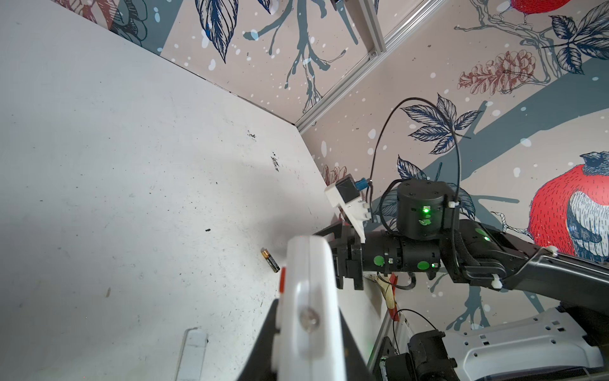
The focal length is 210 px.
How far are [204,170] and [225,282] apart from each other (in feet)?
0.597

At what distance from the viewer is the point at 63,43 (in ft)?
0.977

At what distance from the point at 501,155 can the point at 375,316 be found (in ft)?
1.801

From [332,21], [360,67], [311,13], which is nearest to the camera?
[311,13]

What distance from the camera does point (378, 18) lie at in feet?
2.254

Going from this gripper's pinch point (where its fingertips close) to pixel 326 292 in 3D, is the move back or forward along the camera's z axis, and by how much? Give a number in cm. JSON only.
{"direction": "back", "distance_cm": 3.0}

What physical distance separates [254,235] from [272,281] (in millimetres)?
81

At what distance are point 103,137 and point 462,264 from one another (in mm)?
486

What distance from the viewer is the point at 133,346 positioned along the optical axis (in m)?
0.197

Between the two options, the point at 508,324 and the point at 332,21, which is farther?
the point at 332,21

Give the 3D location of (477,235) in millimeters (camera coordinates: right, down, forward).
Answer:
(243, 64, 298)

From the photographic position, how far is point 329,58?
73.6 cm

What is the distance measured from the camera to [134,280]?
0.224m

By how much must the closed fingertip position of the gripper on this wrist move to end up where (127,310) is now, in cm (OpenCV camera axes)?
(-16.9, 6.2, 11.3)

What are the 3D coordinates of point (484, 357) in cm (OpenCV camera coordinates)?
(30.6, 26.9, 36.1)

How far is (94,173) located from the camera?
24.6 centimetres

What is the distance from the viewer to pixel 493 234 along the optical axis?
308 mm

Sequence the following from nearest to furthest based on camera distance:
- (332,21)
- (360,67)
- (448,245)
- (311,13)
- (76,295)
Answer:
(76,295) → (448,245) → (311,13) → (332,21) → (360,67)

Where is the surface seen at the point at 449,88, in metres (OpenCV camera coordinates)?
(0.460, -0.287, 0.674)

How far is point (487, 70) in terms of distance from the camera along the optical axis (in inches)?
24.62

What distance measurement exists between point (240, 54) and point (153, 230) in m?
0.495

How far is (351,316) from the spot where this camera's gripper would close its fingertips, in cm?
47.3

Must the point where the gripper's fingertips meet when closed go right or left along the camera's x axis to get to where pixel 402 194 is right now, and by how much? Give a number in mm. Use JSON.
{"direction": "right", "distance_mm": 129}

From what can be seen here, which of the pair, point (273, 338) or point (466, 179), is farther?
point (466, 179)

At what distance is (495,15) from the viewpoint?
2.044 feet

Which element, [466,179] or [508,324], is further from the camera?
[466,179]
